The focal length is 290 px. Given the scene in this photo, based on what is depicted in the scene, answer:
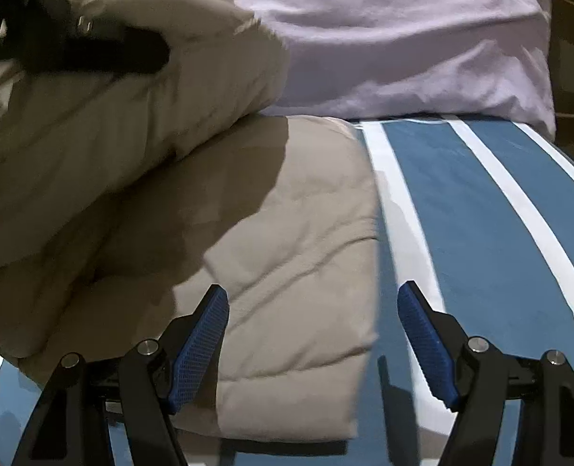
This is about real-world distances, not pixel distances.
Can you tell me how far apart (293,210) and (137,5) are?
0.12 metres

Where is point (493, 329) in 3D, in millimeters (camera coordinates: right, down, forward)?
(126, 63, 143)

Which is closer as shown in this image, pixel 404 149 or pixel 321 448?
pixel 321 448

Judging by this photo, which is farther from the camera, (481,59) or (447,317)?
(481,59)

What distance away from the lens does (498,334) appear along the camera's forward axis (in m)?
0.14

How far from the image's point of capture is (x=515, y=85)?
0.32m

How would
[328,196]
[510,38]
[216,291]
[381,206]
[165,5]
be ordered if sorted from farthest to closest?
[510,38]
[381,206]
[328,196]
[216,291]
[165,5]

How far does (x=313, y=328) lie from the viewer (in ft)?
0.39

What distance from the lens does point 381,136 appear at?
34.7 centimetres

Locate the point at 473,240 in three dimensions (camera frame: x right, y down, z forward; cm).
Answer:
(14.7, 0.8, 19.8)

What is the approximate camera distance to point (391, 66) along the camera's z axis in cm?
33.3

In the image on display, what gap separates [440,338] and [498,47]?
49.0 centimetres

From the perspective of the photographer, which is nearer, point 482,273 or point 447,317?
point 447,317

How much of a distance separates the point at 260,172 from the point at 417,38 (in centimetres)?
32.7

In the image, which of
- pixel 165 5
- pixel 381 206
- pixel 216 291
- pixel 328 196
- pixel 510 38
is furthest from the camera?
pixel 510 38

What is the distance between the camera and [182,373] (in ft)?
0.24

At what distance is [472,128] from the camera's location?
0.33 meters

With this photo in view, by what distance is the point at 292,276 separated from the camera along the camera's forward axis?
135 mm

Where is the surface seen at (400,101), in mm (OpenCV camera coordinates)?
(157, -183, 357)

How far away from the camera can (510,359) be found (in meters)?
0.06

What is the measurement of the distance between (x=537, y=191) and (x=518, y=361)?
0.26m

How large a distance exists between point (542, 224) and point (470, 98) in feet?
0.80

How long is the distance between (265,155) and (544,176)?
1.031 ft
